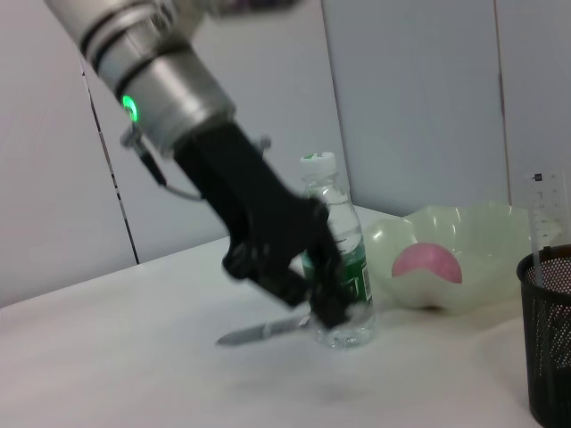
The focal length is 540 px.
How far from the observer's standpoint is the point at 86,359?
573 mm

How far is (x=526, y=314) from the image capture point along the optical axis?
34.4cm

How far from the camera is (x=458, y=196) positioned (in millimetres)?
742

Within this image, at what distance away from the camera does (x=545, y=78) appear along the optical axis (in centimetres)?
56.4

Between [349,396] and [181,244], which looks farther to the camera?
[181,244]

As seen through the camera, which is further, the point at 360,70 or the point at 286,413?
the point at 360,70

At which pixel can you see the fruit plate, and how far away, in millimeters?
(482, 232), 631 millimeters

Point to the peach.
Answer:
(427, 266)

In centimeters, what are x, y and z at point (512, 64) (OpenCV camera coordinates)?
(24.2, -16.5, 59.7)

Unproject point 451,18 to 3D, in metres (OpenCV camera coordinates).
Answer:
(0.194, -0.239, 0.659)

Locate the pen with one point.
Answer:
(263,333)

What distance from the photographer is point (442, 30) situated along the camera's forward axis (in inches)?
26.81

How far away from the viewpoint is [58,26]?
0.77 metres

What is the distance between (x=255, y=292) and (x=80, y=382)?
0.725ft

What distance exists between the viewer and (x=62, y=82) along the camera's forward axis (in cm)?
78.6

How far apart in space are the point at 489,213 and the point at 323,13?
479 millimetres

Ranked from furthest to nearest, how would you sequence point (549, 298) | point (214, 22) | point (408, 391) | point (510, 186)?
point (214, 22)
point (510, 186)
point (408, 391)
point (549, 298)

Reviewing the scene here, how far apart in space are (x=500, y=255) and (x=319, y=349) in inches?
9.52

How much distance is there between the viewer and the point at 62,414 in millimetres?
480

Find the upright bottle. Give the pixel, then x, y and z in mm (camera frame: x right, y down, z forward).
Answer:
[338, 259], at (33, 31, 382)

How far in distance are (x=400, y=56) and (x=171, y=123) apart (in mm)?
513
